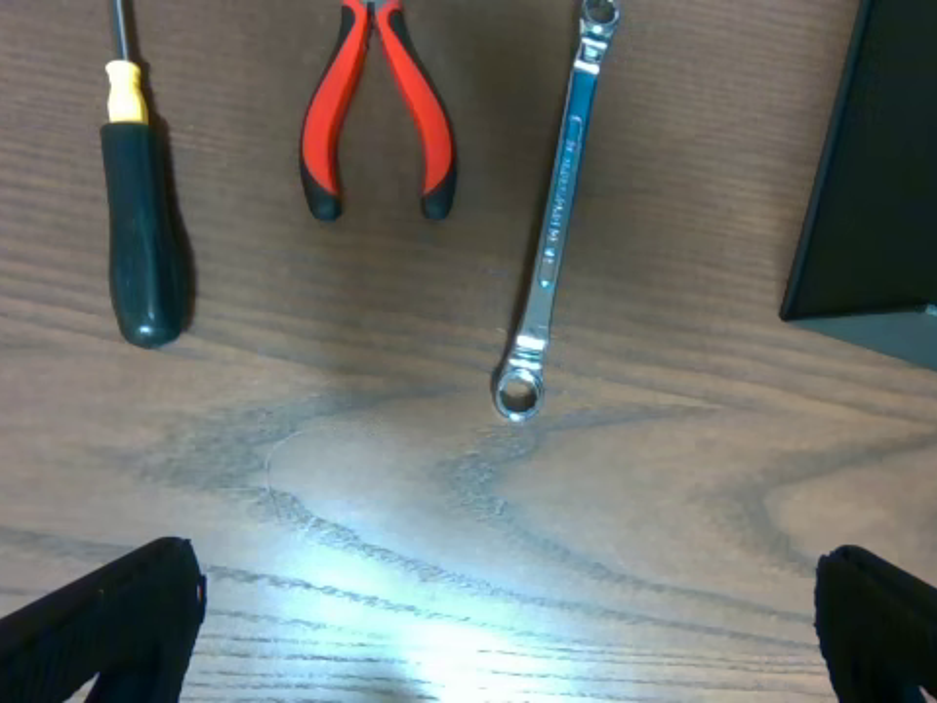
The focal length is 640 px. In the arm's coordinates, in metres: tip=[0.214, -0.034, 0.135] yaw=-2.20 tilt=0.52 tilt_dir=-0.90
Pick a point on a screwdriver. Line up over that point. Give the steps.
Screwdriver: at (145, 256)
Spot straight below the gripper: (451, 460)
Gap right in the image ≈ -0.103 m
Gap up in the image ≈ 0.070 m
Image right, in the arm's axes = (cos(yaw), sin(yaw)) = (cos(-2.20), sin(-2.20)) = (-0.589, -0.808)
Image up, in the arm's axes = (-sin(yaw), cos(yaw)) = (0.808, -0.589)
Move = gap right × image right + gap up × image up = -0.103 × (-0.589, -0.808) + 0.070 × (0.808, -0.589) = (0.117, 0.042) m
New position = tip + move = (0.214, -0.034) + (0.117, 0.042) = (0.331, 0.008) m
Distance to move = √(0.117² + 0.042²) = 0.124 m
Lined up already (within 0.02 m)? 0.124 ≥ 0.02, so no
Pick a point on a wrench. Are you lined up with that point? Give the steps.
Wrench: at (518, 377)
Spot straight below the gripper: (451, 460)
Gap right in the image ≈ 0.024 m
Gap up in the image ≈ 0.031 m
Image right, in the arm's axes = (cos(yaw), sin(yaw)) = (cos(-2.20), sin(-2.20)) = (-0.589, -0.808)
Image up, in the arm's axes = (-sin(yaw), cos(yaw)) = (0.808, -0.589)
Move = gap right × image right + gap up × image up = 0.024 × (-0.589, -0.808) + 0.031 × (0.808, -0.589) = (0.011, -0.038) m
New position = tip + move = (0.214, -0.034) + (0.011, -0.038) = (0.225, -0.072) m
Distance to move = √(0.011² + (-0.038)²) = 0.040 m
Lined up (within 0.02 m)? 0.040 ≥ 0.02, so no
